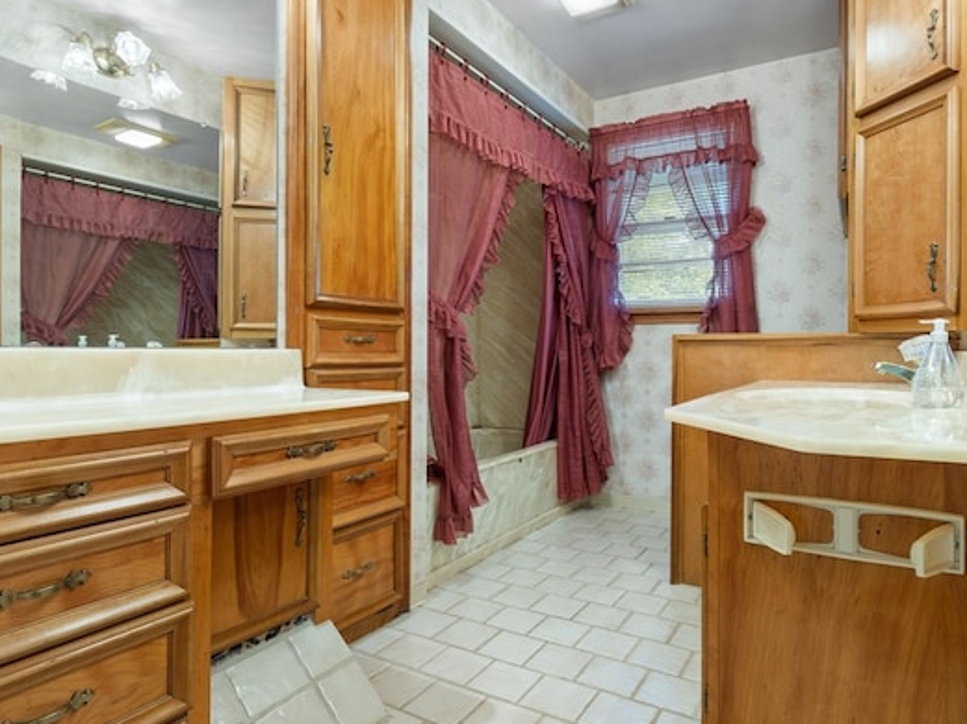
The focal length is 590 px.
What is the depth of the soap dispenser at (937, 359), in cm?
133.9
